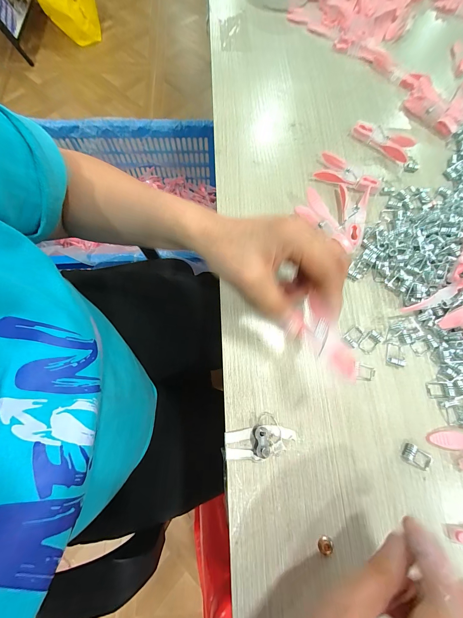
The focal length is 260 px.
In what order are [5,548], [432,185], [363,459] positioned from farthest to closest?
[432,185]
[363,459]
[5,548]

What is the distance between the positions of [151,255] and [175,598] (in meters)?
0.961

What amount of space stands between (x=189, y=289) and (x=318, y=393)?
214mm

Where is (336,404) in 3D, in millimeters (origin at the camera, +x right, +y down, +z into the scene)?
(96, 87, 235)

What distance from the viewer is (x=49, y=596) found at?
0.875ft

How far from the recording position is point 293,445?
0.726 feet

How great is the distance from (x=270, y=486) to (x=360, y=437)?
0.090m

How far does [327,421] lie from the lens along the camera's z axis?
0.230 meters

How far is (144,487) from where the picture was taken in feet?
1.218

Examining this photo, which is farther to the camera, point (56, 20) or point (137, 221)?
point (56, 20)

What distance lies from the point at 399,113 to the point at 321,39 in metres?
0.168

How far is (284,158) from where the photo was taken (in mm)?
317

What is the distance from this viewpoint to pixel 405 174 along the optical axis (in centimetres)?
32.4

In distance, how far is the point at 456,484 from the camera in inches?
8.77

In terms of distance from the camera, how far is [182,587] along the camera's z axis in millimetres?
738

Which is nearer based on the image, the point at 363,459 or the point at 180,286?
the point at 363,459

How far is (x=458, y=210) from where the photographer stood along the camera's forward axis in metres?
0.294

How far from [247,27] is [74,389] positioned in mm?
537

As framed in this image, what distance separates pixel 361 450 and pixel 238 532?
12.2 centimetres

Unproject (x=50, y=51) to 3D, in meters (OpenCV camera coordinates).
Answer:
(-0.825, -1.177, 1.174)

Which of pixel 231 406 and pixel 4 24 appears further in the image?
pixel 4 24

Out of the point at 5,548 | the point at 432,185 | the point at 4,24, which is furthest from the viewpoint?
the point at 4,24

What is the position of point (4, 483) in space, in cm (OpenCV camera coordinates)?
(-14.0, 10.7, 15.8)
